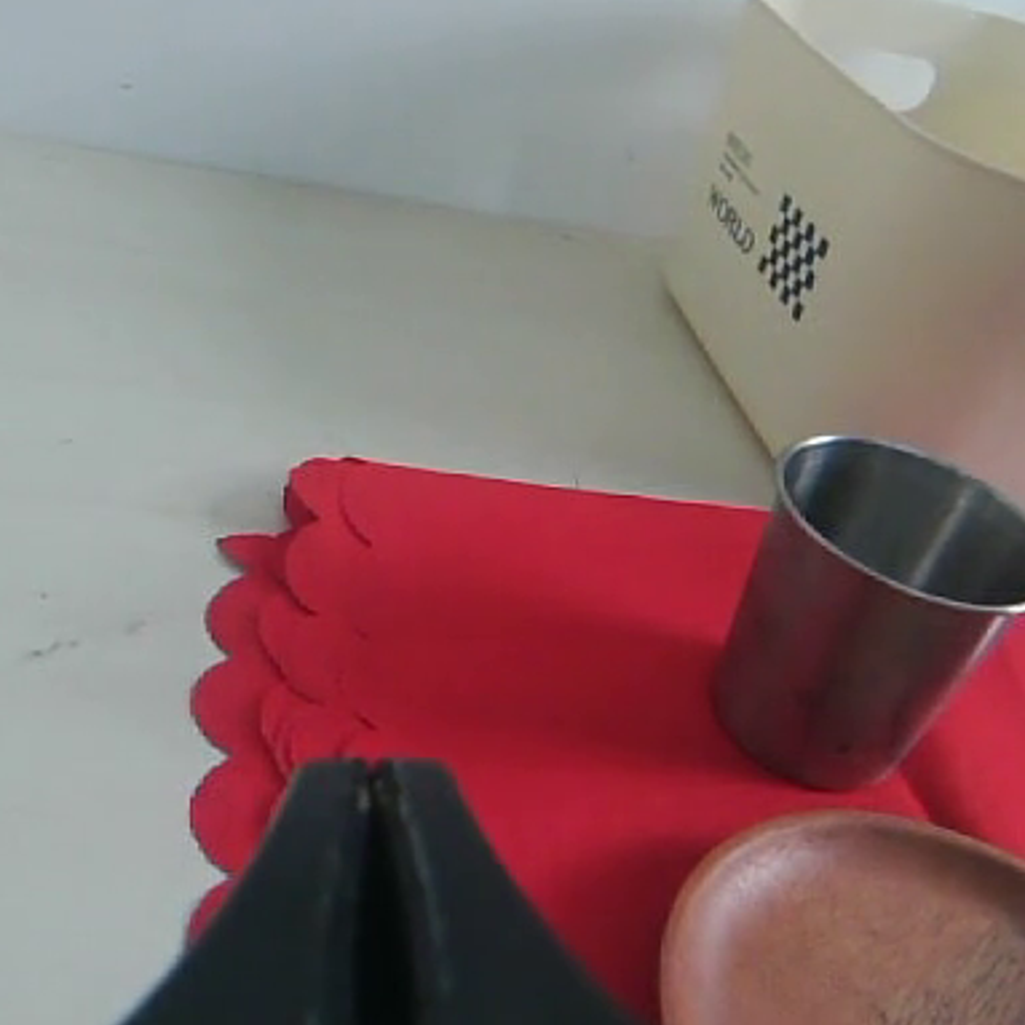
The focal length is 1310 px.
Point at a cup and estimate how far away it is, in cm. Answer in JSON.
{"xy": [881, 606], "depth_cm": 32.9}
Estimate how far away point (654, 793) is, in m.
0.356
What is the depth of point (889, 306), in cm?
46.4
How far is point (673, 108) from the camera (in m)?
0.640
